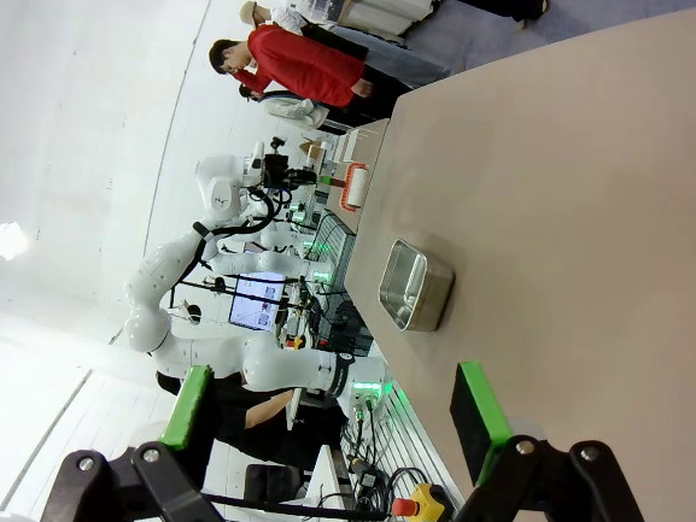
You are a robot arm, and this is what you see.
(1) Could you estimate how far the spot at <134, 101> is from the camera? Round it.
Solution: 13 feet
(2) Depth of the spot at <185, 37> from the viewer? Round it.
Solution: 12 feet
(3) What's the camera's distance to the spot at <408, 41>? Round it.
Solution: 15 feet
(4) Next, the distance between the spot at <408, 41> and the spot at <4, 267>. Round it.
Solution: 18 feet
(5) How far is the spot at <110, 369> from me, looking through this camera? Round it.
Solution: 12 feet
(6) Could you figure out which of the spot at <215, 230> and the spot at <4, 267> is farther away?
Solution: The spot at <4, 267>
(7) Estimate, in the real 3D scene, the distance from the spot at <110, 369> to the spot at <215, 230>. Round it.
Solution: 11 feet
